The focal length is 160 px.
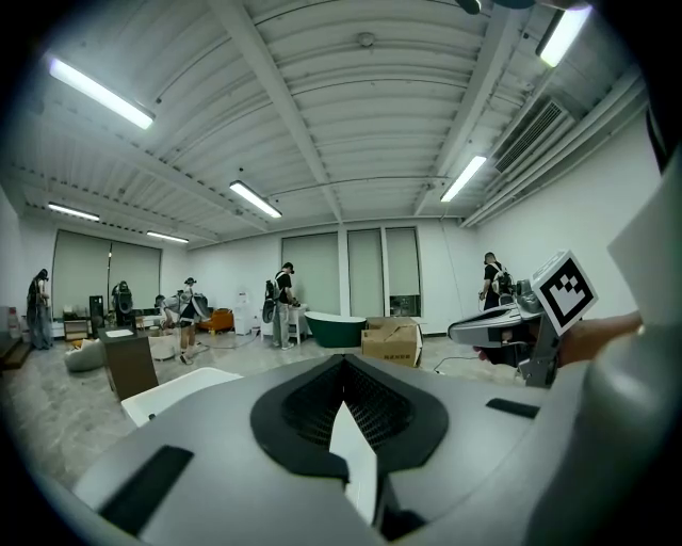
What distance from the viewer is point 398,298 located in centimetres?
357.7

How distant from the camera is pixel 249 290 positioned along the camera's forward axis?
13.234 feet

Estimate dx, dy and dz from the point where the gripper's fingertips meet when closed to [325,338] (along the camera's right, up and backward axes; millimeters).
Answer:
(-315, -1227, -2935)

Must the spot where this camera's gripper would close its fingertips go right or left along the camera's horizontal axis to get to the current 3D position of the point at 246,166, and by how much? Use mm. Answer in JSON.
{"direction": "left", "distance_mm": 1360}

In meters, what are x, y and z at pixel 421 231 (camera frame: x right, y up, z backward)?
(1.893, 0.988, -3.516)

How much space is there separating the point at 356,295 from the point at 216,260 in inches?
171.81

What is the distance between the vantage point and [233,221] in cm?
351.4

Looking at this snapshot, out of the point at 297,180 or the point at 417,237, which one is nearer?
the point at 297,180

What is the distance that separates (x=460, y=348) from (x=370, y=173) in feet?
11.338

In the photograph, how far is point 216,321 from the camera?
3.568 metres

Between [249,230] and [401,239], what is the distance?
12.971 ft

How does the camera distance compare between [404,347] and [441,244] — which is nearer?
[404,347]

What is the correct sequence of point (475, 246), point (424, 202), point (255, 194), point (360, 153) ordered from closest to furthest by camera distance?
point (360, 153) → point (255, 194) → point (424, 202) → point (475, 246)

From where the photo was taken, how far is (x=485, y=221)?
2.930 meters

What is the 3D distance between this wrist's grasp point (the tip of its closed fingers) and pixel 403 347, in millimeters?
2291

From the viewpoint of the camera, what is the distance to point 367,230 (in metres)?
3.769

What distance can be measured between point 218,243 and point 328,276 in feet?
12.240

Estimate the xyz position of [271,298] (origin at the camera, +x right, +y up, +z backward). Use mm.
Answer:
(-1331, -464, -2916)

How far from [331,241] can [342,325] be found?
2.003 m

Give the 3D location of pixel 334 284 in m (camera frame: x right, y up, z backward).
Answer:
(-0.168, -0.249, -3.810)

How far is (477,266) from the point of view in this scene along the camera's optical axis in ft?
10.541

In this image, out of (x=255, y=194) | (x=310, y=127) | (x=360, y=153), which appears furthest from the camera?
(x=255, y=194)

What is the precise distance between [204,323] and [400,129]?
5737 mm

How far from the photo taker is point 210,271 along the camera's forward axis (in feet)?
14.136

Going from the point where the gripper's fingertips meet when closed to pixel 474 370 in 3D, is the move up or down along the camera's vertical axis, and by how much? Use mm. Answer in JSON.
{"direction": "down", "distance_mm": 1287}

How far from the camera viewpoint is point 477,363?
1809 mm
